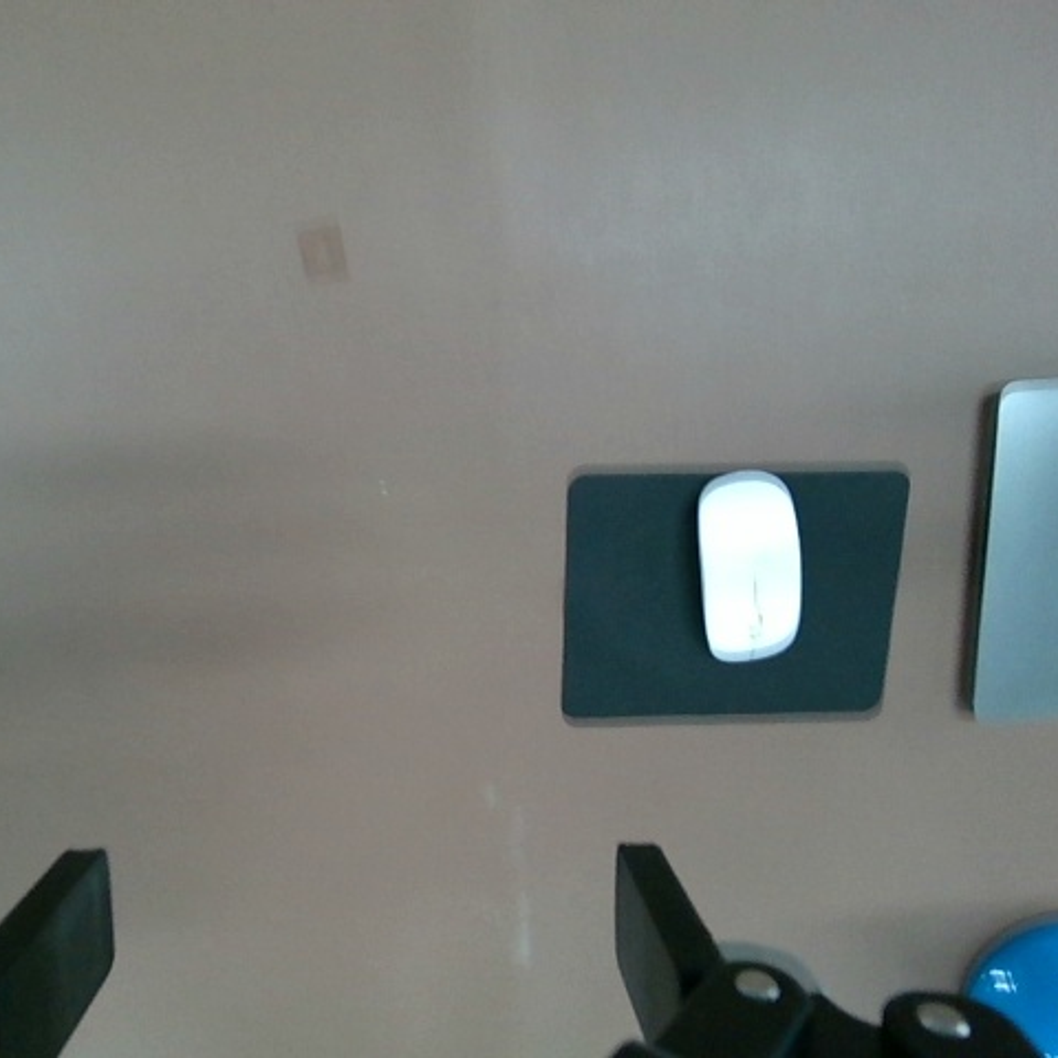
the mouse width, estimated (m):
0.06
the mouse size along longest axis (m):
0.11
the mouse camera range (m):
0.50
